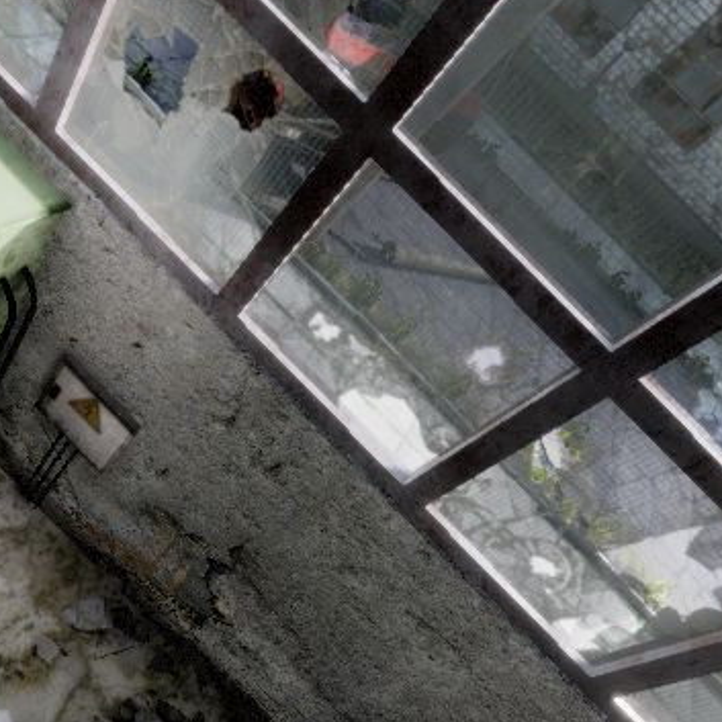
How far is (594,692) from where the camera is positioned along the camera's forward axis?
3395 mm

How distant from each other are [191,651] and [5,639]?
130 centimetres

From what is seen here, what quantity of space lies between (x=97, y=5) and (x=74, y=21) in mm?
158

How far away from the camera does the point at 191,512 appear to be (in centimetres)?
398

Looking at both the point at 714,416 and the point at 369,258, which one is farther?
the point at 714,416

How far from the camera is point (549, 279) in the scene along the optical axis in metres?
2.64

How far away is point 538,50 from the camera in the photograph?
76.9 feet

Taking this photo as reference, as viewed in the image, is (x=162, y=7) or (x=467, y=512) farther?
(x=162, y=7)

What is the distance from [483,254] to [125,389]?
2.23m

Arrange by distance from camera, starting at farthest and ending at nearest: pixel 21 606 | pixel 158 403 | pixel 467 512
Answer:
1. pixel 467 512
2. pixel 21 606
3. pixel 158 403

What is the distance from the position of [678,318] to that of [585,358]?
34 cm

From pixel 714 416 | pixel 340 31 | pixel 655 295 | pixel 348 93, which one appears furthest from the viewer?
pixel 655 295

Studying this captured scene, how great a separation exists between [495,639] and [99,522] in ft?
9.03

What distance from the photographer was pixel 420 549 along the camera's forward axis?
3.36 meters

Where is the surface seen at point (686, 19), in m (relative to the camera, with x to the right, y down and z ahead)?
(9.86, -10.56, 21.68)

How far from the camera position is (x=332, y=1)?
730 cm

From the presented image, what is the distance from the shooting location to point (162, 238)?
125 inches

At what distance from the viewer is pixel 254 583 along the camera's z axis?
13.3ft

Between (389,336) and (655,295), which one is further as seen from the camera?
(655,295)

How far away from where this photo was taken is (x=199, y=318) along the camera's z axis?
3.24 meters

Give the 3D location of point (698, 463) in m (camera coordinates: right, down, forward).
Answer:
(1.26, 0.39, 2.66)

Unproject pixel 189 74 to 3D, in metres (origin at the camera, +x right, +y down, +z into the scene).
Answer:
(-2.67, -4.39, 9.82)

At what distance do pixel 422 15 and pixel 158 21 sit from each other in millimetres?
4200
